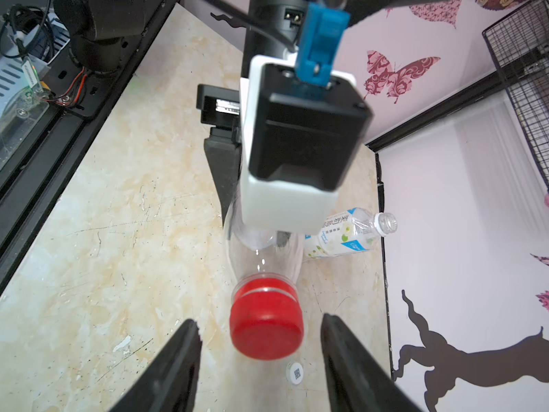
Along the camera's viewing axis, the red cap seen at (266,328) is 9.3 centimeters out.
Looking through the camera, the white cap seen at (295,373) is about 41.2 centimeters away.
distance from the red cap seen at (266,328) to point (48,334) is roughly 30.8 centimeters
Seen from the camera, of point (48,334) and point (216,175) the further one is point (48,334).
